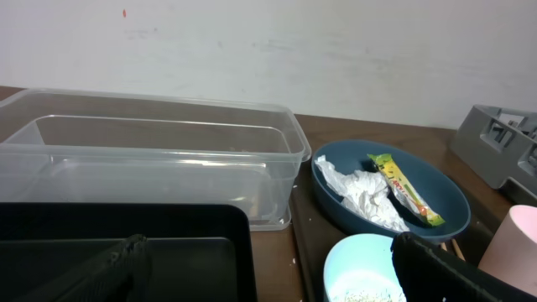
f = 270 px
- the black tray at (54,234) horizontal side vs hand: Left
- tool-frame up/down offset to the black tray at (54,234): Down: 5 inches
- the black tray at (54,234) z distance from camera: 10 inches
